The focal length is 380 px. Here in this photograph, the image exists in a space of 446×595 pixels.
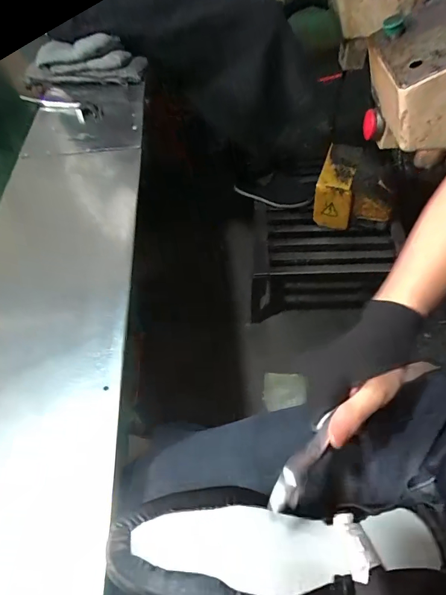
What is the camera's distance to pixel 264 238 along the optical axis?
1179mm

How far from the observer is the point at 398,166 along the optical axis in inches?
45.08

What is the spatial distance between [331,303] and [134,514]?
1097mm

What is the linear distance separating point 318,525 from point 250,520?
64 mm

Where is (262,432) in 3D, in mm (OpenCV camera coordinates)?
(43, 147, 412)

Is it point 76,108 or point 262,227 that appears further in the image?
point 262,227

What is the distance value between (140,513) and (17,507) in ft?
0.476

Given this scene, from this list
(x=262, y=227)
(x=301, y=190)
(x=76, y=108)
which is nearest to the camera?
(x=76, y=108)

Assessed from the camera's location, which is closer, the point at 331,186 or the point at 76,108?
the point at 76,108

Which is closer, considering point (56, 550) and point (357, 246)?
point (56, 550)

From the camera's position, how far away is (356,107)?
109.8 cm

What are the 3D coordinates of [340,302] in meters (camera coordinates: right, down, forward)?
(0.405, 0.018, 1.297)

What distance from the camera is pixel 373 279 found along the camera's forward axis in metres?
1.235

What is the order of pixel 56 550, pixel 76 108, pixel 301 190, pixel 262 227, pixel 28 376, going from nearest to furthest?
1. pixel 56 550
2. pixel 28 376
3. pixel 76 108
4. pixel 262 227
5. pixel 301 190

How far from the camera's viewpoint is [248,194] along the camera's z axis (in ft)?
4.048

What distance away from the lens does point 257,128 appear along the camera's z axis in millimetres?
1078

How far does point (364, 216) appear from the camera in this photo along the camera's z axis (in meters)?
1.119

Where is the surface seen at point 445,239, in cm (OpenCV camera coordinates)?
(20.2, -5.3, 34.3)

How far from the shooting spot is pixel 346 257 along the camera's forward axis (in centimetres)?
109.7

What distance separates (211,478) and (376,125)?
833 mm

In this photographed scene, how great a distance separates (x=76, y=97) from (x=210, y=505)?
882 millimetres

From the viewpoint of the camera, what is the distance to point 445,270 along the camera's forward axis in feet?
1.121

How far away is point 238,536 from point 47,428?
22.7 centimetres
